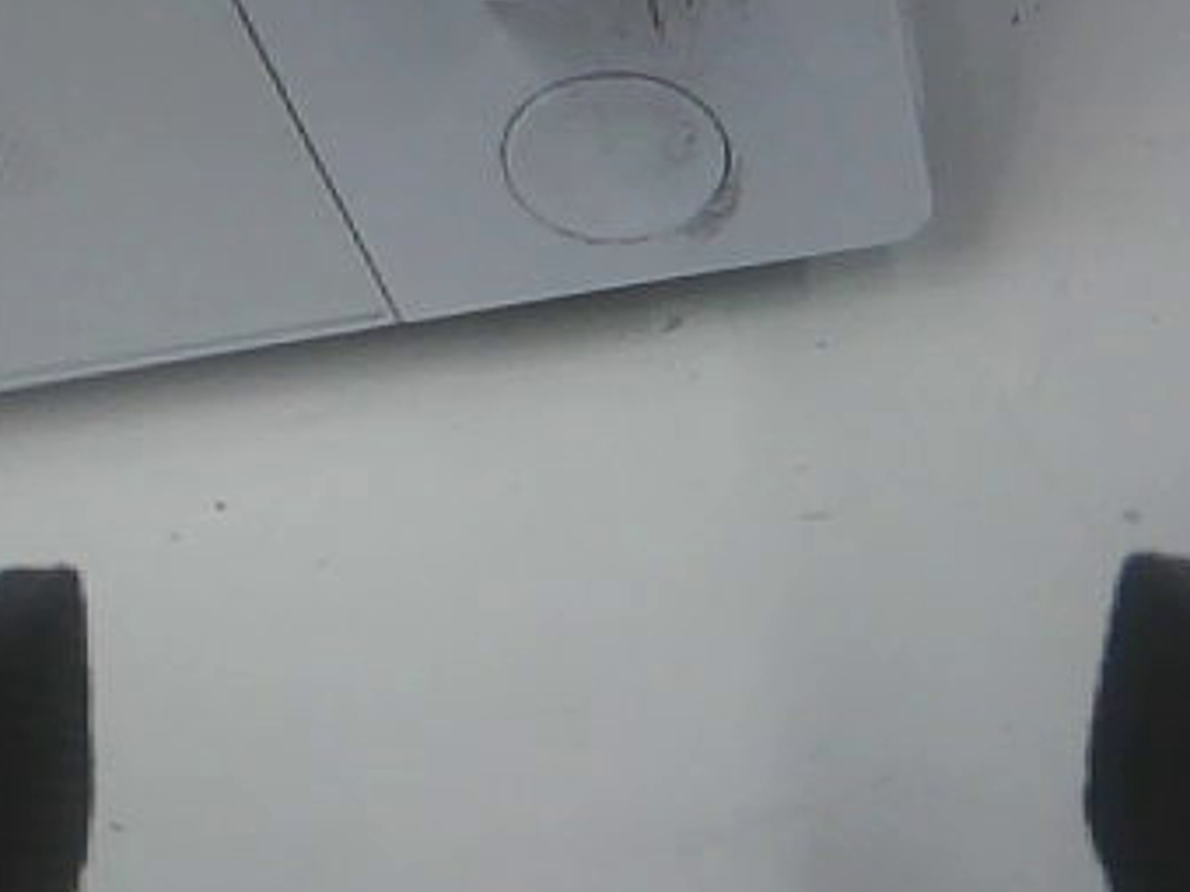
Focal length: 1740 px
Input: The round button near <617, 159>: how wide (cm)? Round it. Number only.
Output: 4
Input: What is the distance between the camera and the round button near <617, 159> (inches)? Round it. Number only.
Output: 11
